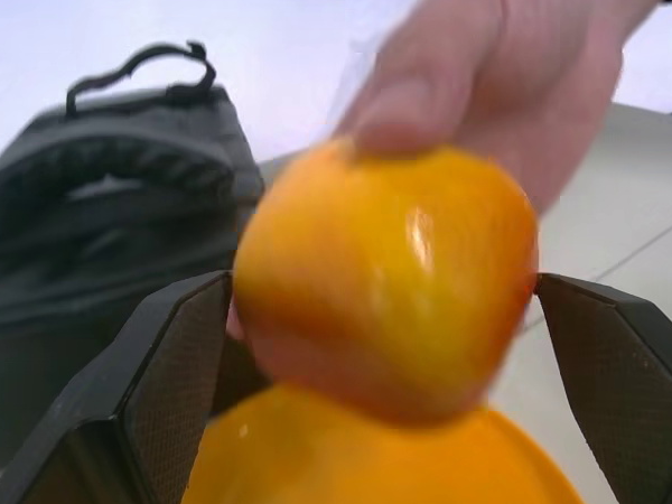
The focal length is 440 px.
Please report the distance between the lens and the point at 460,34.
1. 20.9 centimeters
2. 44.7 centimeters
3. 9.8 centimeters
3.
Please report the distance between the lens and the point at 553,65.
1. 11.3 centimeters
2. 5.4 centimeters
1.
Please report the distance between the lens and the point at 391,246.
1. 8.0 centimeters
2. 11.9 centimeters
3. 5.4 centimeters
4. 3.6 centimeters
1.
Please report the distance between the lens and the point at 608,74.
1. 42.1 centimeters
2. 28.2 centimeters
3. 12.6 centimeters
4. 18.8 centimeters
3.
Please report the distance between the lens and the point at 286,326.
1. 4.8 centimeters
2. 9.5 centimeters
2.
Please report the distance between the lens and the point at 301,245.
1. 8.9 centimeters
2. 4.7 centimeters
1.
